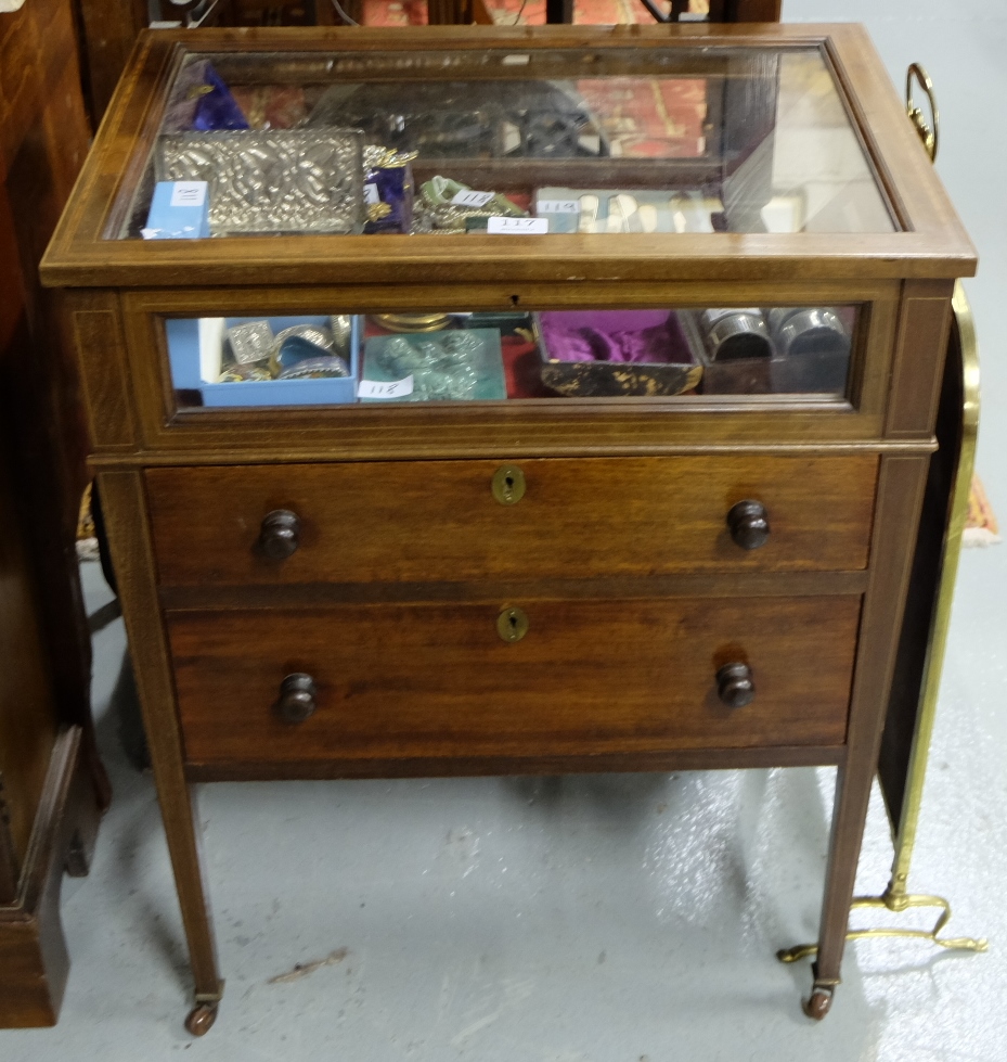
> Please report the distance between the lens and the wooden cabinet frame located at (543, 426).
Approx. 1.39 meters.
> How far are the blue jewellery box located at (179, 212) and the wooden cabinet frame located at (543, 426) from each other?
Approx. 0.29 meters.
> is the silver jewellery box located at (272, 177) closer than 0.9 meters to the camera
No.
